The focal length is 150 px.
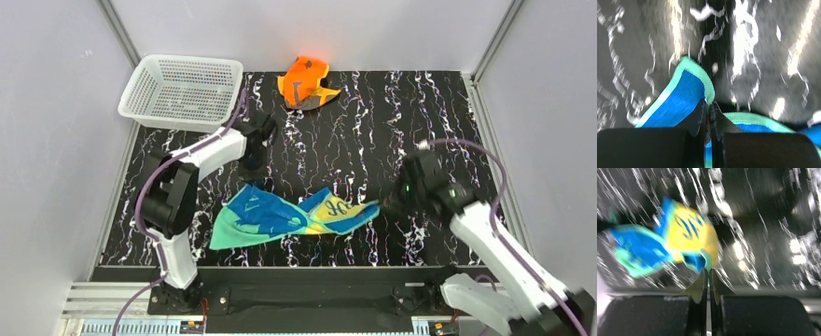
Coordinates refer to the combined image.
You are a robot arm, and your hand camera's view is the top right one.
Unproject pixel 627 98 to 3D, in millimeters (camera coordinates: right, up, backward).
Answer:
(-92, -16, -171)

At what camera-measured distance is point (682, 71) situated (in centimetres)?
14.4

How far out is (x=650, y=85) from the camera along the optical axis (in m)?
0.16

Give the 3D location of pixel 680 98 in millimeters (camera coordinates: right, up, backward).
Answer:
(-29, -15, -155)

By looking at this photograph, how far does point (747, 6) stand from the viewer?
0.364 feet

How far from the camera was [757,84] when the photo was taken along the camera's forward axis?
0.15m

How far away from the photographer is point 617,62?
0.14 metres

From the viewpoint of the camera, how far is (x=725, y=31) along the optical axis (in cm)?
12.2

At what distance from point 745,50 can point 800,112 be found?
109mm

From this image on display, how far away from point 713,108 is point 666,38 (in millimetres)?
70

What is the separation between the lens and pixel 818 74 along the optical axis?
0.473 feet

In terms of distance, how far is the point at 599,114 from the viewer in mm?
190

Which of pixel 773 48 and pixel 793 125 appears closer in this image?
pixel 773 48

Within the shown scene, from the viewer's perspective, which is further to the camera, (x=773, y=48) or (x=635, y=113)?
(x=635, y=113)

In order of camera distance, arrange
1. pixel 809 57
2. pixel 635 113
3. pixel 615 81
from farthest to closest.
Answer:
1. pixel 635 113
2. pixel 615 81
3. pixel 809 57

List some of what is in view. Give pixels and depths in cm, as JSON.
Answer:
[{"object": "towel", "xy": [679, 100], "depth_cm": 15.6}]

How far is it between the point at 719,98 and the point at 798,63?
8.4 centimetres
